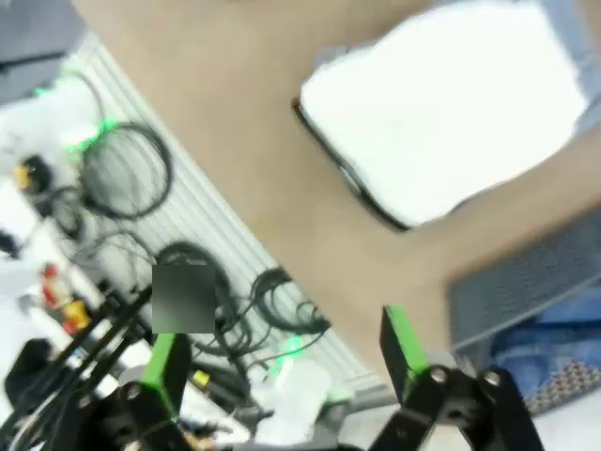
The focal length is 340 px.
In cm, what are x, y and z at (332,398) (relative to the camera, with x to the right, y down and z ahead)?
(8.7, 43.6, 83.0)

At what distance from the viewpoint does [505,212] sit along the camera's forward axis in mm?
370

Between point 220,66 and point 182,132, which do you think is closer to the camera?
point 220,66

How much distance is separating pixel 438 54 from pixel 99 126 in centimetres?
64.0

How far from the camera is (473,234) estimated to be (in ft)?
1.291

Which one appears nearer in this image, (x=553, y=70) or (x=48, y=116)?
(x=553, y=70)

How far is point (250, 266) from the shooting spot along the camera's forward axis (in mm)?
693

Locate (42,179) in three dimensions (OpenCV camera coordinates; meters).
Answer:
(-0.659, -0.137, 0.696)

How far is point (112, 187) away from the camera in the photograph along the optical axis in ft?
2.261

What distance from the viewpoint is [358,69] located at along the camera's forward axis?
0.289m

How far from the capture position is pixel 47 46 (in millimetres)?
1350

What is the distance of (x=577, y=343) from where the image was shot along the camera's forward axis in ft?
0.830

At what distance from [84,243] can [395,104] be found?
84.5 cm

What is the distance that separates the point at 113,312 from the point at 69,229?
0.256 m

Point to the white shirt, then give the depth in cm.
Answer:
(451, 123), 30.0 cm

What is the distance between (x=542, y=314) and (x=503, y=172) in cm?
15.3

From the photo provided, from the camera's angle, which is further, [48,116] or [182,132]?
[48,116]

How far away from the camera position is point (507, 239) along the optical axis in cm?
38.3
